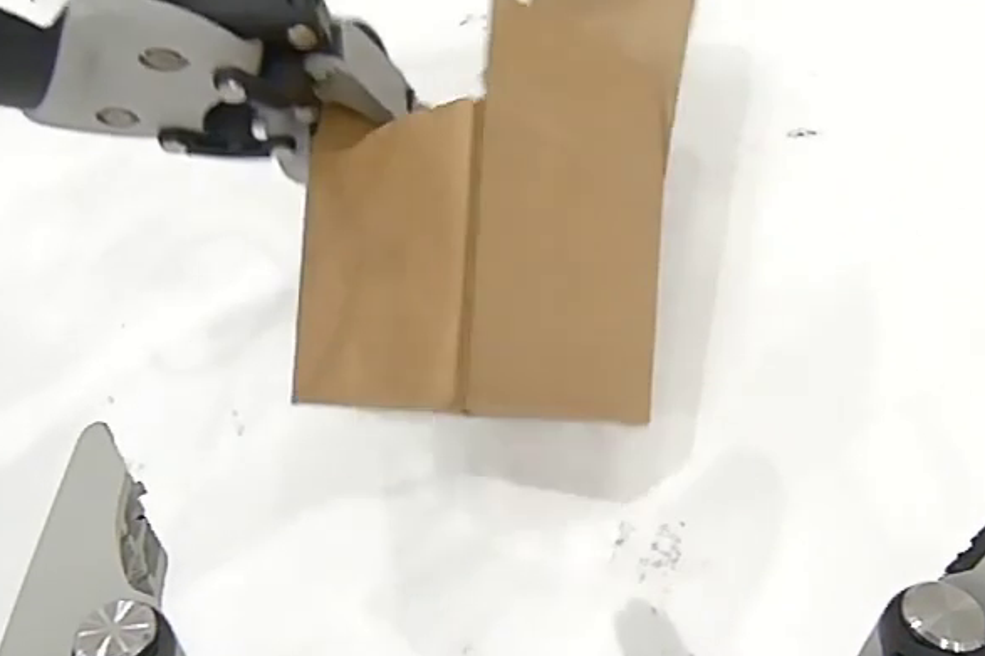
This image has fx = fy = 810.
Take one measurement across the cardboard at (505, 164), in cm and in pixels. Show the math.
Actual span ~ 11.4 cm
Endpoints: (314, 144), (663, 182)
Span in pixels = sqrt((663 - 314)**2 + (182 - 144)**2) = 351 px
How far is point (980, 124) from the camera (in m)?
0.284
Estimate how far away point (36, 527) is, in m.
0.376
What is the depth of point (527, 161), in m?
0.230
